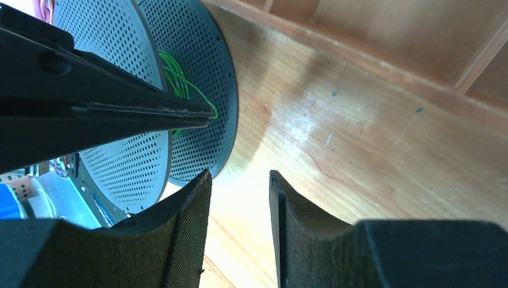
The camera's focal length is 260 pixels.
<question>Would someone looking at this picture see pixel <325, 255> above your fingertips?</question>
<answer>No.</answer>
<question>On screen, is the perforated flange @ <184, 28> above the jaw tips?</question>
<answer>Yes.</answer>
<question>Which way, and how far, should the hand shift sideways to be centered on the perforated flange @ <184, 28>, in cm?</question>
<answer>For the perforated flange @ <184, 28>: 5.3 cm to the left.</answer>
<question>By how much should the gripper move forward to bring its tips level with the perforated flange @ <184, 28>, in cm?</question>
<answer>Roughly 13.9 cm ahead of the tips.</answer>
